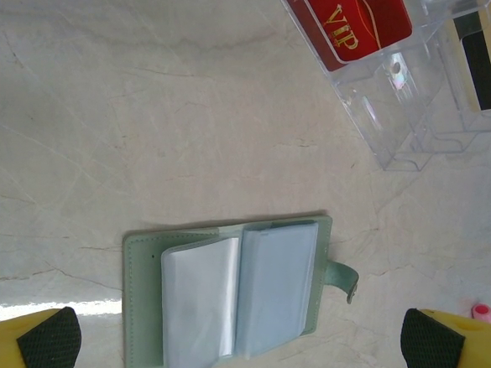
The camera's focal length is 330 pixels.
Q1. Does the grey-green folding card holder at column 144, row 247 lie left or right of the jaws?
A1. left

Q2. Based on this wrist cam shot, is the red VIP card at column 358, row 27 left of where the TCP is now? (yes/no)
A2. no

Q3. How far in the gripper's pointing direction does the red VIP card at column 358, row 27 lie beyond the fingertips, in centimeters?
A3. approximately 15.4 centimeters

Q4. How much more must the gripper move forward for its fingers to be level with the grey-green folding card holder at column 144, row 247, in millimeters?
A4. approximately 90 millimeters

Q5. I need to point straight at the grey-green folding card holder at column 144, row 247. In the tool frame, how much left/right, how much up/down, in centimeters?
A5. left by 5.4 centimeters and down by 3.4 centimeters

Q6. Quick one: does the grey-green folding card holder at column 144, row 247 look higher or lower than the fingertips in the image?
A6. higher

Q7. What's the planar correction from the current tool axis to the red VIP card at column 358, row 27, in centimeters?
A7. right by 7.2 centimeters and up by 8.1 centimeters

